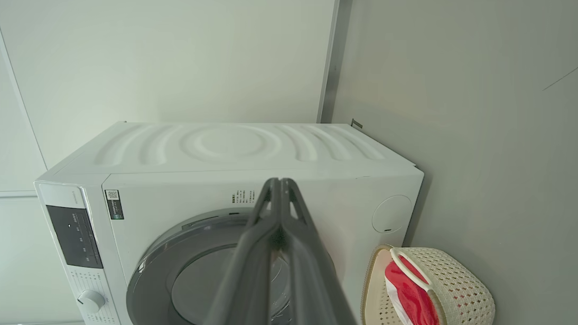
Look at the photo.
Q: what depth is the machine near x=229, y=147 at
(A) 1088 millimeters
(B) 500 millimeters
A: B
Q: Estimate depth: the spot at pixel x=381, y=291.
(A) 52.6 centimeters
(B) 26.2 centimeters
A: A
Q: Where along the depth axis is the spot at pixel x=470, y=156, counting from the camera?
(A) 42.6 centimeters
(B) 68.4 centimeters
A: A
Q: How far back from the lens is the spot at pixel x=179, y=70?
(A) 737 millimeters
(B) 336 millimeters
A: A
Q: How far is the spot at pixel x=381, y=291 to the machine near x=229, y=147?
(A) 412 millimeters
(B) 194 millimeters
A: A
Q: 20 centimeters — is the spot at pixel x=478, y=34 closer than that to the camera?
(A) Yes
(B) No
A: B
